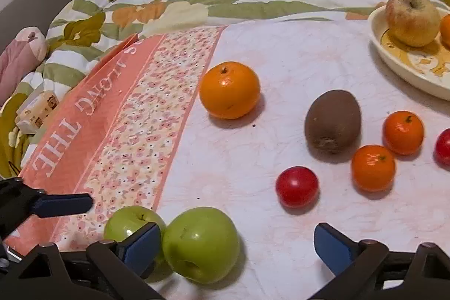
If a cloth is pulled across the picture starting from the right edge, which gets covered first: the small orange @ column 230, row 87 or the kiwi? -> The kiwi.
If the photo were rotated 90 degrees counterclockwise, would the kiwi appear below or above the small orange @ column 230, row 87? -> Above.
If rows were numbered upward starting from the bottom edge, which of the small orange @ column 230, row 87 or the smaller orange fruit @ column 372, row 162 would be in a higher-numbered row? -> The small orange.
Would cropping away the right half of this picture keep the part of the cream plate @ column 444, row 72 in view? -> No.
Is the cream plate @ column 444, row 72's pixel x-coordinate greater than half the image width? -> Yes.
